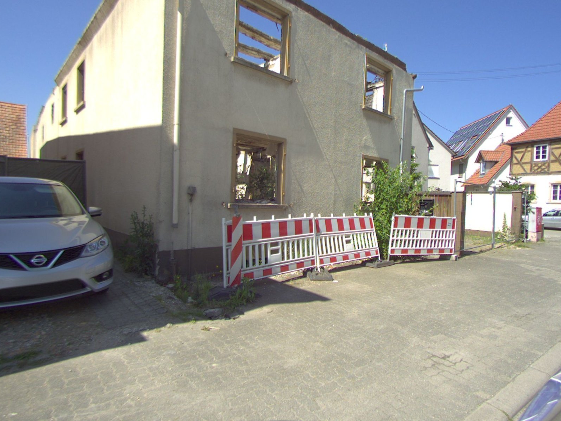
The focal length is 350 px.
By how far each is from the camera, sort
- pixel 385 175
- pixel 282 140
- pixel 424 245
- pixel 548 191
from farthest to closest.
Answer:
1. pixel 548 191
2. pixel 424 245
3. pixel 385 175
4. pixel 282 140

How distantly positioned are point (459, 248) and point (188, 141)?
765cm

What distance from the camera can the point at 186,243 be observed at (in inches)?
228

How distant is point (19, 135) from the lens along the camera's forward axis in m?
31.3

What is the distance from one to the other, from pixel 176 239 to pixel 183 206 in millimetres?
534

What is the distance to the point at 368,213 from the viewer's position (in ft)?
30.9

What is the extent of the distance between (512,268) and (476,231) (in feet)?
25.9

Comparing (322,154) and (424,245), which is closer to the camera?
(322,154)

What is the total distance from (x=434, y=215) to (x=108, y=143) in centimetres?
868

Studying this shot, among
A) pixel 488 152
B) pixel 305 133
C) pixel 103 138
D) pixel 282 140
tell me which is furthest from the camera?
pixel 488 152

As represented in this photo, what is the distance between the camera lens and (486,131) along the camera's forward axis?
39.1m

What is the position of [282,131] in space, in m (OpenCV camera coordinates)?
(0.05, -1.56, 7.14)

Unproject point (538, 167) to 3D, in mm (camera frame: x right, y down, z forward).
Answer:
(19749, -3170, 26510)

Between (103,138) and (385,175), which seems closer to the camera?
(103,138)

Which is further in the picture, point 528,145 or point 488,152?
point 488,152

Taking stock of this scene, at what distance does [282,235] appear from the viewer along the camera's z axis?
600cm

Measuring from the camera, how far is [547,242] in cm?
1339

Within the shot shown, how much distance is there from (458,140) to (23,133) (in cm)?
4918

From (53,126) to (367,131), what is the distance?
1302 cm

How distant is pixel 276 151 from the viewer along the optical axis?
24.5 feet

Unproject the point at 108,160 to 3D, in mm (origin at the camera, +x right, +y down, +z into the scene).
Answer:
(-3831, -1070, 7766)

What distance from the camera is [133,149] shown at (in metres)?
6.46

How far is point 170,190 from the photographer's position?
558 centimetres
